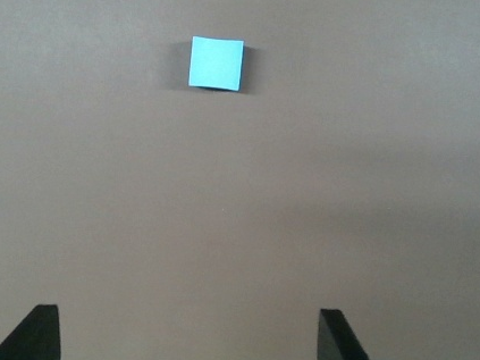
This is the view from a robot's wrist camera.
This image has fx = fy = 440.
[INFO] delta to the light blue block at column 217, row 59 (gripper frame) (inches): right 0.4, up 6.3, forward 15.1
